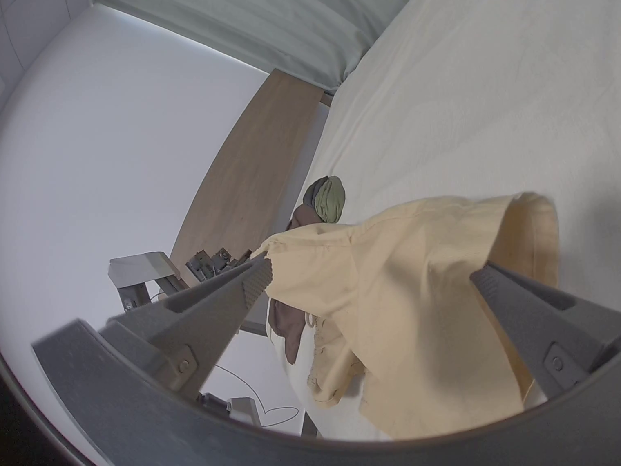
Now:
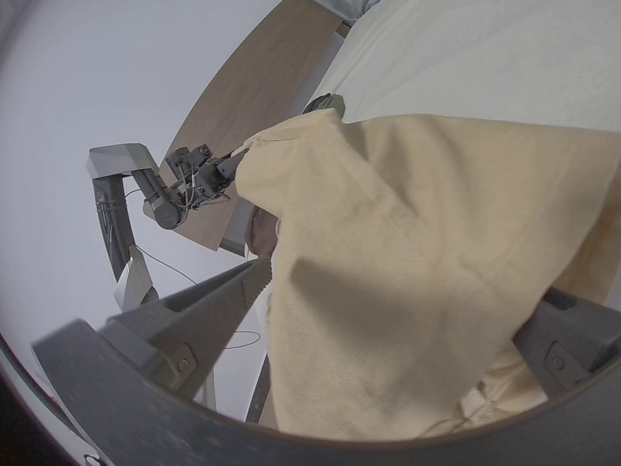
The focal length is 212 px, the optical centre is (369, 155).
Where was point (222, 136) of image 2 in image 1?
[228, 222]
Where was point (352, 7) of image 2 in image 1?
[331, 77]
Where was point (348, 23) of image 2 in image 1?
[329, 92]
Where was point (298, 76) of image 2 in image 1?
[291, 152]
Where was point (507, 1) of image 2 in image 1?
[473, 100]
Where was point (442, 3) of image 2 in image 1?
[416, 90]
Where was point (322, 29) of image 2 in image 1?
[307, 102]
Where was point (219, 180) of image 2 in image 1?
hidden
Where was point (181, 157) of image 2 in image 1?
[201, 261]
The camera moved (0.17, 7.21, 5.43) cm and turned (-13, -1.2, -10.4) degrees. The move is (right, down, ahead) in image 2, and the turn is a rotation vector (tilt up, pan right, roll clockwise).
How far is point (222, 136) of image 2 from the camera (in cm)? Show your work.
Same point in image 1: (228, 222)
Lens distortion: too large to triangulate
Estimated depth ≈ 84.2 cm
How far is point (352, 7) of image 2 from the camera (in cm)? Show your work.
Same point in image 1: (331, 77)
Lens distortion: too large to triangulate
Estimated depth ≈ 115.9 cm
